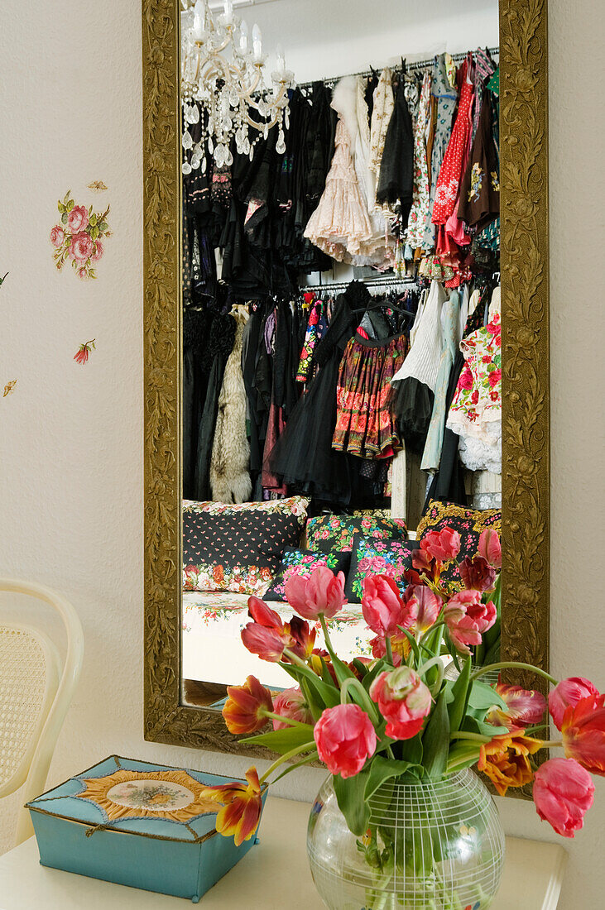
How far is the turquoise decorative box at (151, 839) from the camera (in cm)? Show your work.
Endpoints: (35, 798), (251, 848)
Actual size ≈ 29.9 cm
Size in the image = sqrt((251 - 35)^2 + (848 - 798)^2) = 222 px
Focal length ≈ 760 px
Distance from the camera = focal length * actual size / size in the image = 760 * 29.9 / 222 = 102.4 cm
